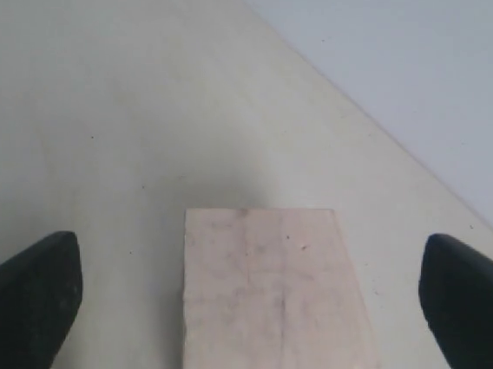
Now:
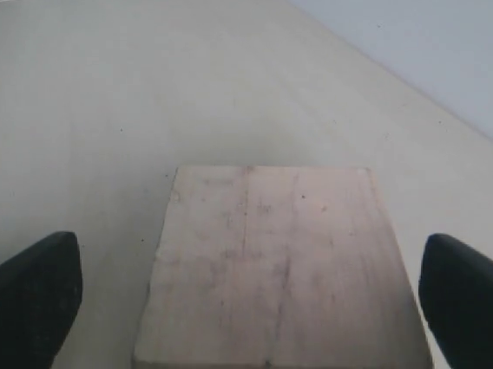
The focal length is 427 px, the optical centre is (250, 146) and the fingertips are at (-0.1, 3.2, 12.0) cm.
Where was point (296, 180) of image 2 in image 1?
[281, 222]
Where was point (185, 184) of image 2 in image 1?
[195, 228]
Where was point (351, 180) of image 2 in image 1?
[321, 221]
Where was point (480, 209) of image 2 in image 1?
[404, 216]
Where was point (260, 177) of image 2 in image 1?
[253, 219]
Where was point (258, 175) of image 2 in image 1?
[251, 218]
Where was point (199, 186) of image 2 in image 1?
[207, 229]
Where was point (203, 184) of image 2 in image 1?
[210, 227]
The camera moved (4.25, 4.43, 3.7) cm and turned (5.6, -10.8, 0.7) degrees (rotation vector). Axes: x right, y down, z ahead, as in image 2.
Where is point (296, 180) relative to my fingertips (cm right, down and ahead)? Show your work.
Same point in image 1: (281, 222)
Lens distortion: small
With the camera's turn undone = (281, 222) rotated by (-5.6, 10.8, -0.7) degrees = (367, 268)
Shift in y = 268 − 180 = 88 px
Pixels from centre = 268 − 146 = 122 px
Depth = (focal length × move down − pixels from centre × move ahead) / shift = (427 × 4.43 − 122 × 3.7) / 88 = (1891.61 − 451.4) / 88 = 1440.21 / 88 = 16.4 cm
Right of the camera = (x − centre x) × depth / focal length = (296 − 250) × 16.4 / 427 = 1.8 cm
Down from the camera = (y − centre y) × depth / focal length = (180 − 146) × 16.4 / 427 = 1.3 cm
Offset = (right, down, depth) − fingertips = (1.8, 1.3, 16.4) − (-0.1, 3.2, 12.0) = (1.9, -1.9, 4.4) cm
Between the fingers? no
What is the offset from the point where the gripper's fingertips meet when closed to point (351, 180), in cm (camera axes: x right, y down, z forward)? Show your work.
Same point in image 1: (321, 221)
Lens distortion: small
With the camera's turn undone = (321, 221) rotated by (-5.6, 10.8, -0.7) degrees = (412, 269)
Shift in y = 269 − 180 = 89 px
Pixels from centre = 269 − 146 = 123 px
Depth = (focal length × move down − pixels from centre × move ahead) / shift = (427 × 4.43 − 123 × 3.7) / 89 = (1891.61 − 455.1) / 89 = 1436.51 / 89 = 16.1 cm
Right of the camera = (x − centre x) × depth / focal length = (351 − 250) × 16.1 / 427 = 3.8 cm
Down from the camera = (y − centre y) × depth / focal length = (180 − 146) × 16.1 / 427 = 1.3 cm
Offset = (right, down, depth) − fingertips = (3.8, 1.3, 16.1) − (-0.1, 3.2, 12.0) = (3.9, -1.9, 4.1) cm
Between the fingers? no
